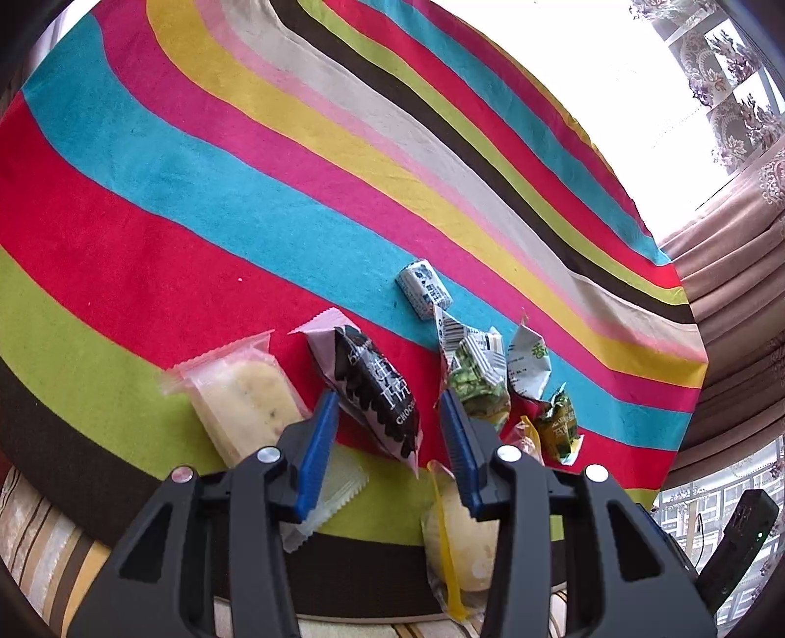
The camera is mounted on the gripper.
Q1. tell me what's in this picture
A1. a dark gripper with blue-tipped fingers is over a colorful striped cloth with several wrapped snacks on it, and there are curtains and bright windows behind.

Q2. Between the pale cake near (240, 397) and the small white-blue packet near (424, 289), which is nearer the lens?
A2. the pale cake

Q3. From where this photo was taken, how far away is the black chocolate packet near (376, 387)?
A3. 11.9 cm

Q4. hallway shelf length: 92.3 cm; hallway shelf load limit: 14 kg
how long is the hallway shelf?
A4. 92.3 cm

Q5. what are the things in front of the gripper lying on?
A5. they're on a cloth with brightly colored stripes.

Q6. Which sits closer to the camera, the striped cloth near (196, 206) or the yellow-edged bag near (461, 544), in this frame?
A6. the yellow-edged bag

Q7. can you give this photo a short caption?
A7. wrapped snacks on a striped cloth

